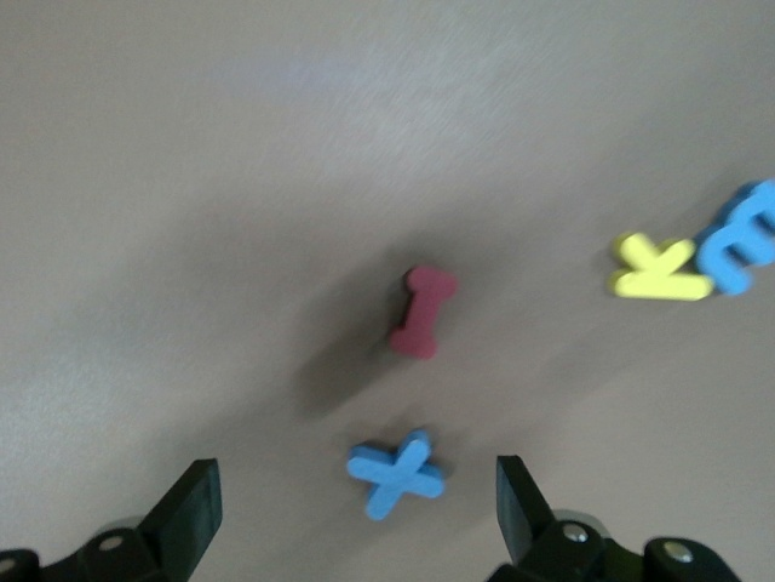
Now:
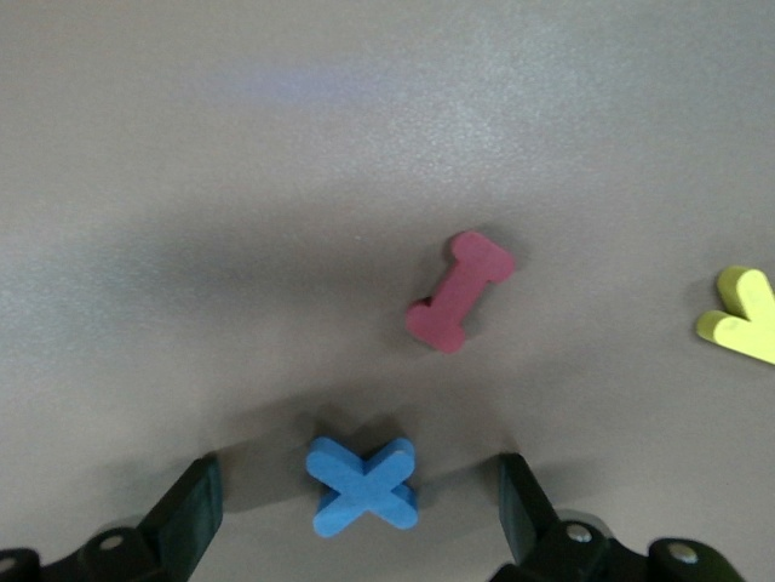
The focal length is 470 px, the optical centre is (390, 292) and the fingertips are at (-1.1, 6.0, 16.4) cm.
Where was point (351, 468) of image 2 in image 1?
[383, 463]
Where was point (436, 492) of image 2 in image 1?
[451, 463]
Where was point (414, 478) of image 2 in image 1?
[432, 456]
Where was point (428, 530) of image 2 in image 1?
[453, 494]
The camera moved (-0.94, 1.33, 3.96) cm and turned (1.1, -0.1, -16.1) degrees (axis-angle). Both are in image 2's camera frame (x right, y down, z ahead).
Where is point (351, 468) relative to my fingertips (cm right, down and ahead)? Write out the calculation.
Match in image 1: (383, 463)
Lens distortion: small
Without the rotation = (383, 463) rotated by (-1.1, 0.1, 16.1) degrees = (335, 465)
Parallax in x = 335 - 351 = -16 px
Pixels from centre = 335 - 390 = -55 px
Depth = (focal length · move right - pixels from centre · move ahead) / parallax = (470 · (-0.94) - (-55) · 3.96) / (-16) = (-441.8 - (-217.8)) / (-16) = -224 / (-16) = 14.0 cm
Right of the camera = (x - centre x) · depth / focal length = (351 - 390) · 14.0 / 470 = -1.2 cm
Down from the camera = (y - centre y) · depth / focal length = (468 - 292) · 14.0 / 470 = 5.2 cm
From the fingertips = (right, down, depth) - fingertips = (-1.2, 5.2, 14.0) - (-1.1, 6.0, 16.4) = (-0.1, -0.8, -2.4) cm
Would the fingertips close on that exact spot? yes
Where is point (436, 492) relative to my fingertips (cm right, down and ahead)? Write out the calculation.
Match in image 1: (451, 463)
Lens distortion: small
Without the rotation = (451, 463) rotated by (-1.1, 0.1, 16.1) degrees = (401, 484)
Parallax in x = 401 - 436 = -35 px
Pixels from centre = 401 - 390 = 11 px
Depth = (focal length · move right - pixels from centre · move ahead) / parallax = (470 · (-0.94) - 11 · 3.96) / (-35) = (-441.8 - 43.56) / (-35) = -485.36 / (-35) = 13.9 cm
Right of the camera = (x - centre x) · depth / focal length = (436 - 390) · 13.9 / 470 = 1.4 cm
Down from the camera = (y - centre y) · depth / focal length = (492 - 292) · 13.9 / 470 = 5.9 cm
From the fingertips = (right, down, depth) - fingertips = (1.4, 5.9, 13.9) - (-1.1, 6.0, 16.4) = (2.5, -0.1, -2.5) cm
Would the fingertips close on that exact spot? maybe
